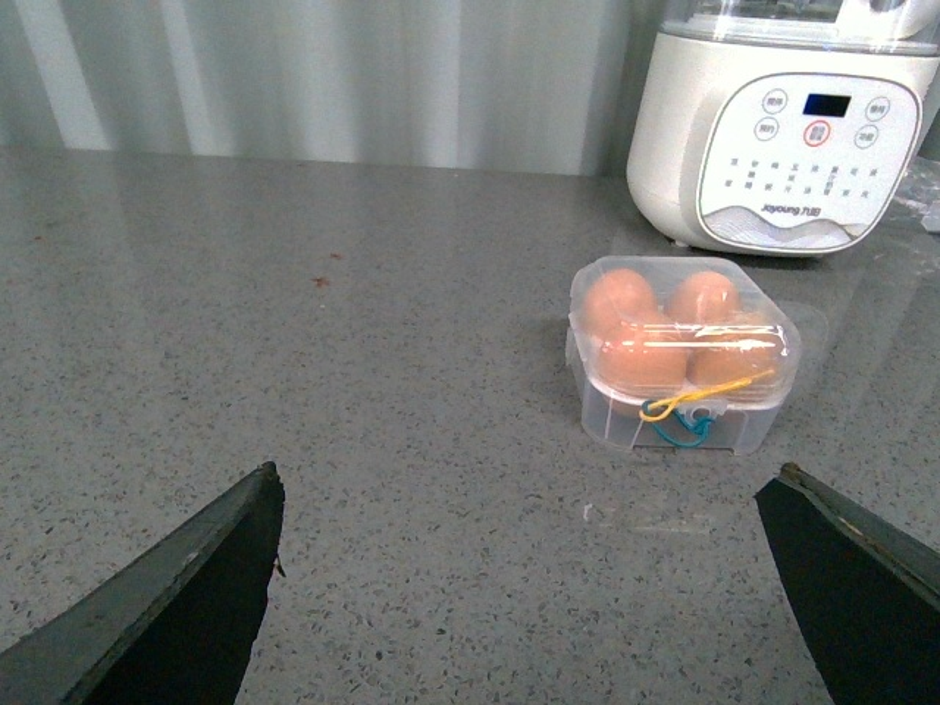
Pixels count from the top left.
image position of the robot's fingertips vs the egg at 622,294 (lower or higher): lower
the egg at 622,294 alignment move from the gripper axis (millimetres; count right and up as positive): 69, -50
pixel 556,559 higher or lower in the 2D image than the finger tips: lower
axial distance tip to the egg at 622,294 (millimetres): 196
